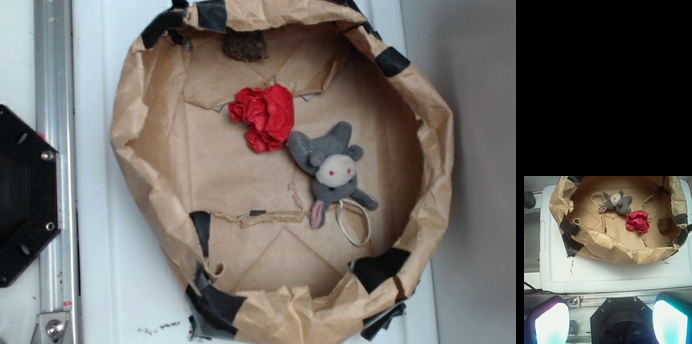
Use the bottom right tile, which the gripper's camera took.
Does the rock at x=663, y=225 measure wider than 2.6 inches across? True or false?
false

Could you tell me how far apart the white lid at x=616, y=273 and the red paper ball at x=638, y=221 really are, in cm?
Approximately 13.4 centimeters.

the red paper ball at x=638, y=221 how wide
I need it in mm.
Around 54 millimeters, I'd say.

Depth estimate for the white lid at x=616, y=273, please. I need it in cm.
It's about 29.2 centimeters away.

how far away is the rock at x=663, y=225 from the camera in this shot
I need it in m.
That's 0.272 meters.

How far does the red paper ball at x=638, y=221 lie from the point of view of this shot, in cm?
26.2 centimeters from the camera.

